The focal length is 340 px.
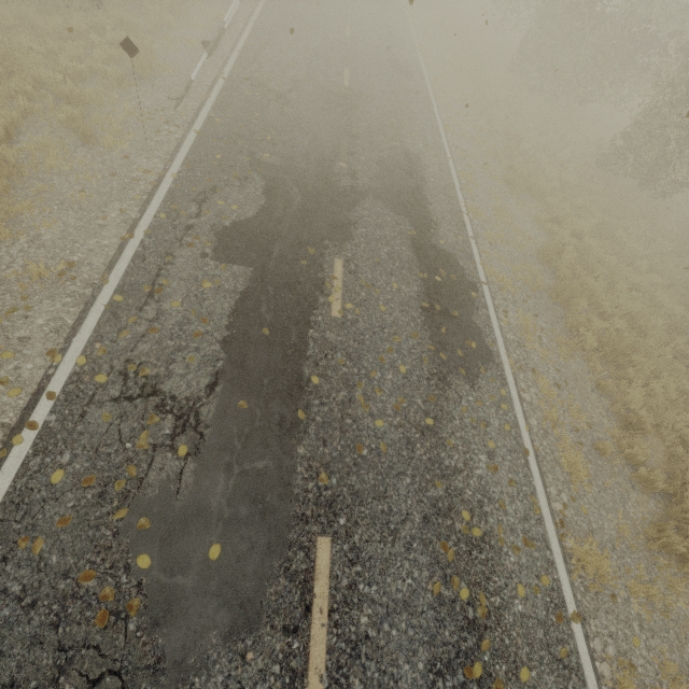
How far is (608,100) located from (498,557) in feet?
65.7

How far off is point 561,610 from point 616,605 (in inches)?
47.3

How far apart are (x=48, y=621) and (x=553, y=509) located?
6.72m

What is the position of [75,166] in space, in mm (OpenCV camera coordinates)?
(-5272, -3497, 6762)

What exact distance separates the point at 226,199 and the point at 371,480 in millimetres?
6113

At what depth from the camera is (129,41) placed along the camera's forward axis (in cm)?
618

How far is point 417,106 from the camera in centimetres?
1278

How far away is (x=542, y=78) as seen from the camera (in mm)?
19688

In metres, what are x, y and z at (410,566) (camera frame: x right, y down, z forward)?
(0.84, 2.84, 4.39)

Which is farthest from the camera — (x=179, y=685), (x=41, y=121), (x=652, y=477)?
(x=41, y=121)

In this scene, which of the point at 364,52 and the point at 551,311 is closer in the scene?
the point at 551,311

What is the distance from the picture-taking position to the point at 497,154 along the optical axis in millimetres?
12656

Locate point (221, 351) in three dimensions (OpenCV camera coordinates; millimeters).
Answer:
(-1881, 107, 5258)

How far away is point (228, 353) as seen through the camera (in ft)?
17.3

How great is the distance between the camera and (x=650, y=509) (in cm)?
629

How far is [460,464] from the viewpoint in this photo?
5406mm

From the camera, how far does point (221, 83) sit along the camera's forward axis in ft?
31.9

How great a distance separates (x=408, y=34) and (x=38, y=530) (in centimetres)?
2349

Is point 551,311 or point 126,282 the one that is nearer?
point 126,282

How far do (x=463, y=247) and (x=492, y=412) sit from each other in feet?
14.9

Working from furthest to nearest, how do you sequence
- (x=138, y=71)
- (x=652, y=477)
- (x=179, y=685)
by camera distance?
(x=138, y=71) → (x=652, y=477) → (x=179, y=685)

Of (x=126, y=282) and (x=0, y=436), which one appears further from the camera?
(x=126, y=282)

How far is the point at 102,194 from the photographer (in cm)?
658
